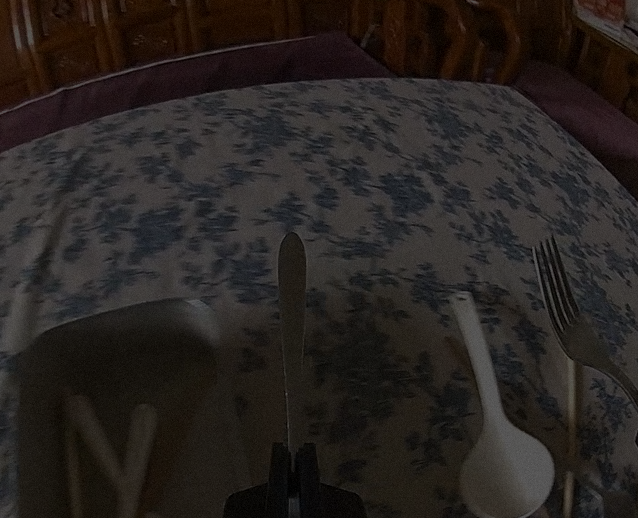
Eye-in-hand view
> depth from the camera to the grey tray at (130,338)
~9.4 inches
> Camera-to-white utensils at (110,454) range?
~8.2 inches
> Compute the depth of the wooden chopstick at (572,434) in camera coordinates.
~9.1 inches
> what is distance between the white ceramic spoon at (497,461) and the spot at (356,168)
~12.0 inches
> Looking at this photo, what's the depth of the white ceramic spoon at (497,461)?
~8.3 inches
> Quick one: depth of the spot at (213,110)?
~20.2 inches
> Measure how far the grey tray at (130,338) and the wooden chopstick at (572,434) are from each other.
~11.7 inches
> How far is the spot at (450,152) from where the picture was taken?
~18.3 inches
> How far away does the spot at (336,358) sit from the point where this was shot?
~10.6 inches
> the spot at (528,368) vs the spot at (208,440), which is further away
the spot at (528,368)
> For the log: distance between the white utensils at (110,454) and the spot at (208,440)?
~2.4 inches
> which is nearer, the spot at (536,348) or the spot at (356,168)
the spot at (536,348)
